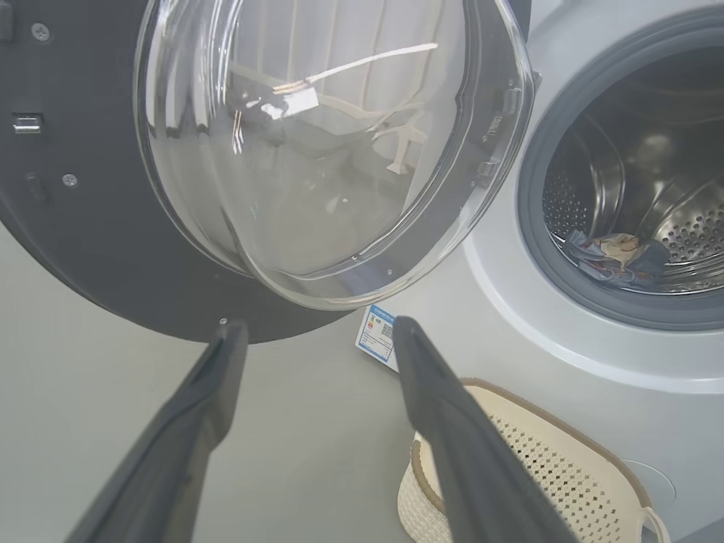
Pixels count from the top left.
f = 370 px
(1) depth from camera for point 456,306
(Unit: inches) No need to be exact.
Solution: It's about 22 inches away.
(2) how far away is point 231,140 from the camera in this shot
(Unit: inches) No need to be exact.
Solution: Estimated at 8 inches.
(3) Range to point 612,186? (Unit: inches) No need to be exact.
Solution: Looks like 27 inches.
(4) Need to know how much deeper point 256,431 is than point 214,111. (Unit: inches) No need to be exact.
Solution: 14 inches.
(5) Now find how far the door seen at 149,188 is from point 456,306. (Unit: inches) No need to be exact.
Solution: Roughly 18 inches.
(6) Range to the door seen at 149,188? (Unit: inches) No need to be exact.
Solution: The door seen at 149,188 sits about 8 inches away.
